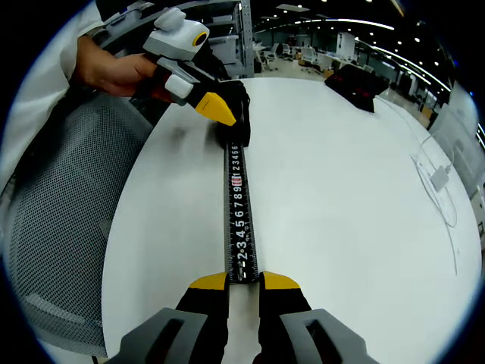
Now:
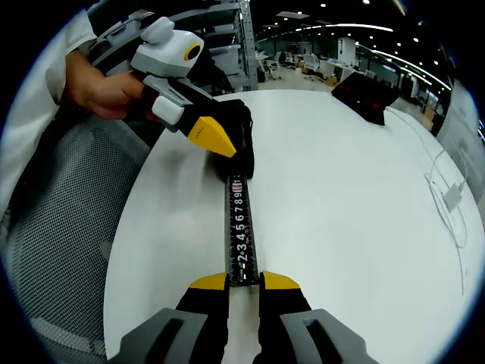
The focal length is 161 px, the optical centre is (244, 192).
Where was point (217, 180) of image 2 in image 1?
[217, 147]
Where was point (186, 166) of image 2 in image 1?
[189, 138]
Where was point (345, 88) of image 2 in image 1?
[338, 78]
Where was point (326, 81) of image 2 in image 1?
[323, 73]
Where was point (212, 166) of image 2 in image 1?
[214, 137]
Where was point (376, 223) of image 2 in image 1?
[362, 188]
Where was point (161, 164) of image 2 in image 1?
[166, 138]
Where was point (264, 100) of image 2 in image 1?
[261, 86]
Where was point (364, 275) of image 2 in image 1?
[354, 230]
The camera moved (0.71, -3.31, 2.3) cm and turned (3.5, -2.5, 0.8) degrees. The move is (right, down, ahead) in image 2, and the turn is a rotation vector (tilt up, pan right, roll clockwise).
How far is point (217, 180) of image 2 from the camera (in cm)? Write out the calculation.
In image 1: (217, 147)
Lens distortion: small
Corrected for the turn = (217, 147) rotated by (-3.5, 2.5, -0.8) degrees = (224, 158)
Disparity in y = 158 − 180 = -22 px
Pixels from centre = 158 − 192 = -34 px
Depth = (focal length × move down − pixels from centre × move ahead) ÷ disparity = (161 × (-3.31) − (-34) × 2.3) ÷ (-22) = (-532.91 − (-78.2)) ÷ (-22) = -454.71 ÷ (-22) = 20.7 cm
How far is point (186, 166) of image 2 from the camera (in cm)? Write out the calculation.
In image 1: (189, 138)
Lens distortion: too large to triangulate
Depth ≈ 22.2 cm
